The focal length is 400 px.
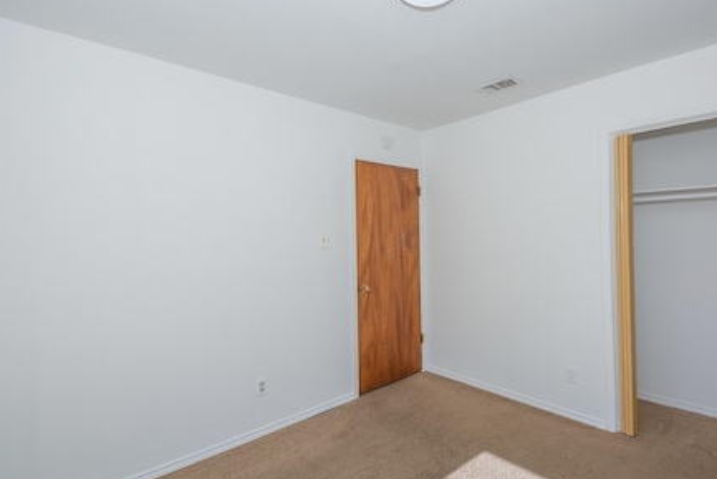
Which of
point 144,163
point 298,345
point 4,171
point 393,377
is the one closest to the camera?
point 4,171

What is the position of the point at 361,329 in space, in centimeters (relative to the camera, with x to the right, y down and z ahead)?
(4, 80, 348)

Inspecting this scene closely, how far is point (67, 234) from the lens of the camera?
7.22 ft

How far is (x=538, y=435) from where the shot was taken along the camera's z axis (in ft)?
8.55

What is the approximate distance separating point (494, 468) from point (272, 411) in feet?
5.16

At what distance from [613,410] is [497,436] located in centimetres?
82

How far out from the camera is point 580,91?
2795 millimetres

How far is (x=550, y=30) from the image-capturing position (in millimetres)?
2093

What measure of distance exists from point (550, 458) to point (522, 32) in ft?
8.16

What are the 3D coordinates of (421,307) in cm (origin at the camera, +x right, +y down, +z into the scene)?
(66, 70, 399)

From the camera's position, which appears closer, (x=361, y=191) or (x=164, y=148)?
(x=164, y=148)

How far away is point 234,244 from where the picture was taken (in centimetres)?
278

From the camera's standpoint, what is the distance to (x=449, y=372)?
3789 mm

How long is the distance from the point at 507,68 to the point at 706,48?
112 centimetres

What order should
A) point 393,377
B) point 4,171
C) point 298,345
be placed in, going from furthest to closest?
point 393,377, point 298,345, point 4,171

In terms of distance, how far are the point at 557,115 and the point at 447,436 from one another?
8.12 feet

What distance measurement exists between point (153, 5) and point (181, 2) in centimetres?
14

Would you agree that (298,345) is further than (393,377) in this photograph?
No

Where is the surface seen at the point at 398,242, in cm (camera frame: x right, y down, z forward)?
(40, 4, 377)

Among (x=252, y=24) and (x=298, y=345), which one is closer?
(x=252, y=24)

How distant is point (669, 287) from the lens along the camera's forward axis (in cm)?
296

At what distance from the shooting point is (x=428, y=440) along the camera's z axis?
8.62 feet

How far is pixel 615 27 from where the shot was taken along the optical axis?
205cm
